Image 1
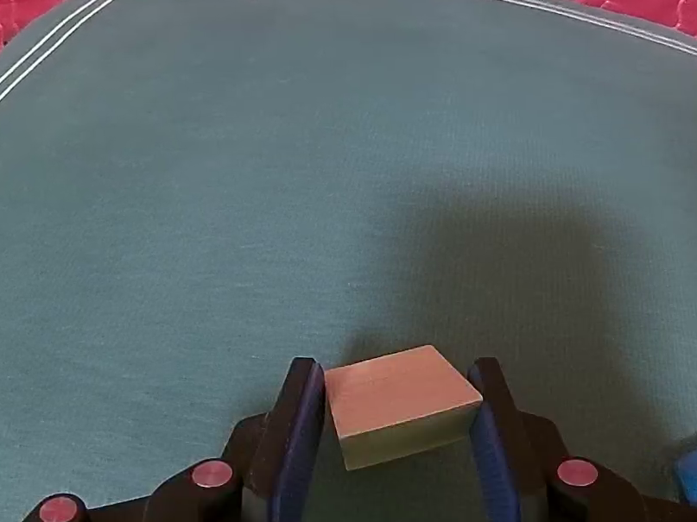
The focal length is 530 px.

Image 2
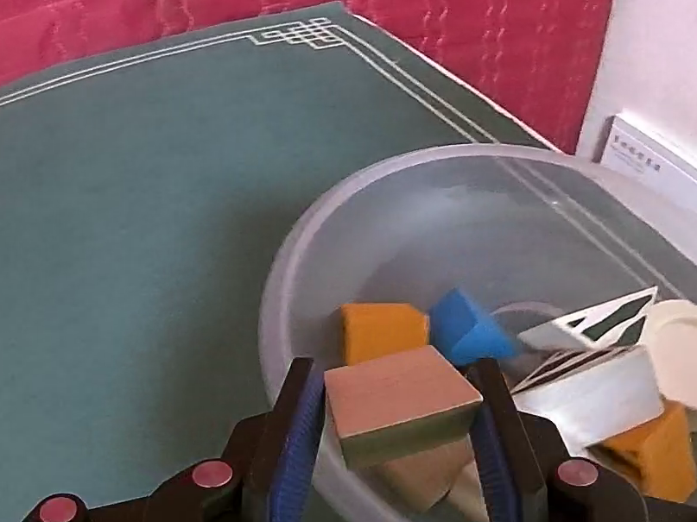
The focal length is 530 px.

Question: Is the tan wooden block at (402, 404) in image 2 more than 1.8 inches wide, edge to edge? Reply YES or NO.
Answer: NO

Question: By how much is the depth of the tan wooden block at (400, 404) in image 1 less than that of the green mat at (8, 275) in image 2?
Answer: 4.2 inches

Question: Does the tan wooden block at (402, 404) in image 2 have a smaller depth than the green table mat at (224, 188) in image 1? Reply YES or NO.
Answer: YES

